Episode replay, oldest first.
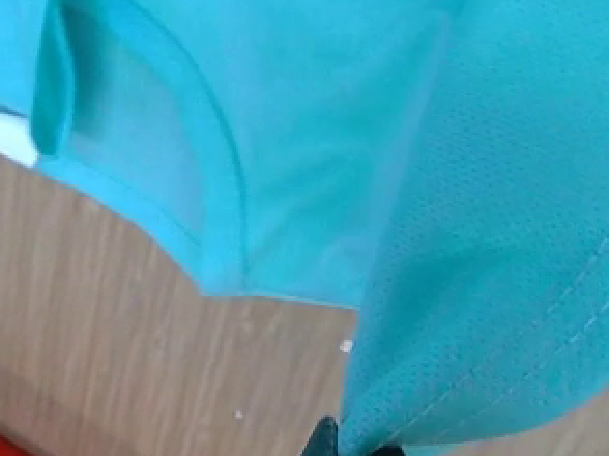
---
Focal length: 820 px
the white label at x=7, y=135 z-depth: 30 cm
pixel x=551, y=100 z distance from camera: 19 cm
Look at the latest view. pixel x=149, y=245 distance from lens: 31 cm
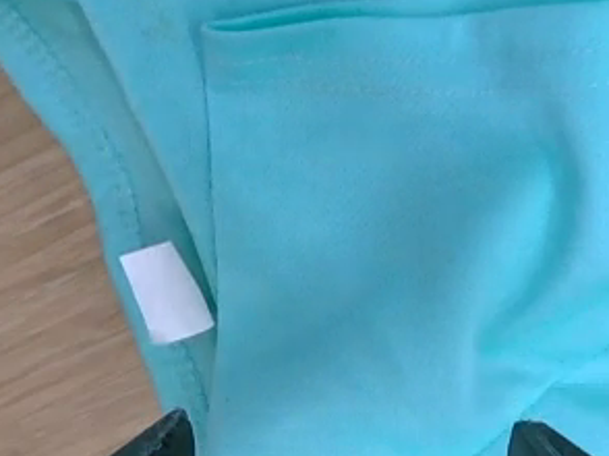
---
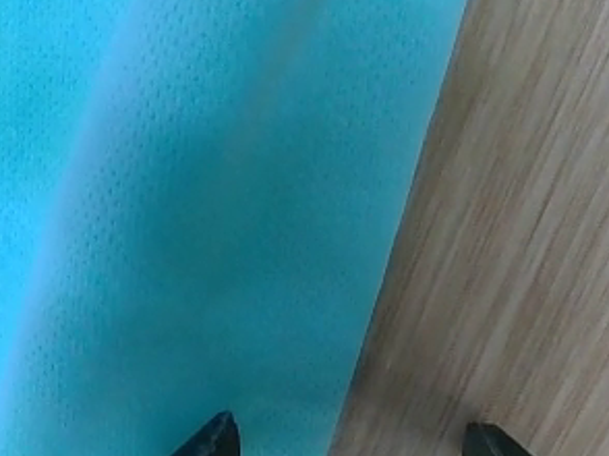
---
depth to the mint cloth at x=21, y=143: 15 cm
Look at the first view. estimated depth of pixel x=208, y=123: 27 cm
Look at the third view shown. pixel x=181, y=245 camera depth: 14 cm
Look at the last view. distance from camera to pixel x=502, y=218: 14 cm
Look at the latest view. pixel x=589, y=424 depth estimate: 14 cm
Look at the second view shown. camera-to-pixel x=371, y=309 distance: 20 cm
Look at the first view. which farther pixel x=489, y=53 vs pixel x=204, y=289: pixel x=204, y=289
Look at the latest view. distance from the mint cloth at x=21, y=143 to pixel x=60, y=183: 1 cm
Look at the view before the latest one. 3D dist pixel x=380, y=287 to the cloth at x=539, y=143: 5 cm
